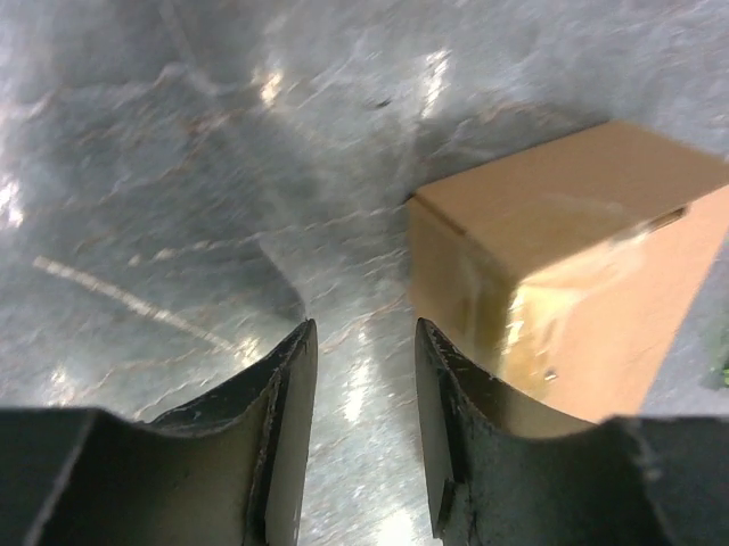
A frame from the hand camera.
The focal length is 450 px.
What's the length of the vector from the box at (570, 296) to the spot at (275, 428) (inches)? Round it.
Looks like 3 inches.
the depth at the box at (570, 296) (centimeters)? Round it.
Its depth is about 12 centimeters.
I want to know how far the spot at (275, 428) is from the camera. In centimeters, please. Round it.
It's about 8 centimeters away.
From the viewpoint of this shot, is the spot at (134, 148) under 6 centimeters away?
nope
